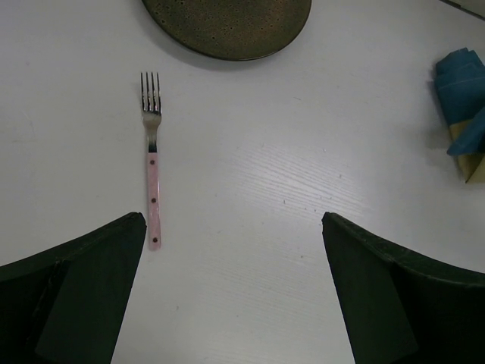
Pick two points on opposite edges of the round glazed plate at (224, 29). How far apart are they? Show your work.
Actual size ≈ 18.4 cm
Opposite edges: (164, 30), (300, 30)
Size in the image = 300 - 164 = 136 px
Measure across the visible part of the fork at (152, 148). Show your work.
Actual size ≈ 21.5 cm
Opposite edges: (150, 78), (156, 250)
Size in the image = √((156 - 150)² + (250 - 78)²) = 172 px
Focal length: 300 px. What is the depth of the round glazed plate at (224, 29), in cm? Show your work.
Depth = focal length · actual size / size in the image = 300 · 18.4 / 136 = 40.6 cm
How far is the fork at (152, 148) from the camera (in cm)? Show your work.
Depth = focal length · actual size / size in the image = 300 · 21.5 / 172 = 37.5 cm
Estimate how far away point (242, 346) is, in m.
0.345
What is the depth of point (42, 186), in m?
0.334
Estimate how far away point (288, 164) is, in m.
0.393
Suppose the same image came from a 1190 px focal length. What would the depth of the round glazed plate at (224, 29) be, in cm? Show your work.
Depth = focal length · actual size / size in the image = 1190 · 18.4 / 136 = 161.0 cm
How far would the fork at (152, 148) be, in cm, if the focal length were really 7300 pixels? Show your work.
Depth = focal length · actual size / size in the image = 7300 · 21.5 / 172 = 912.5 cm
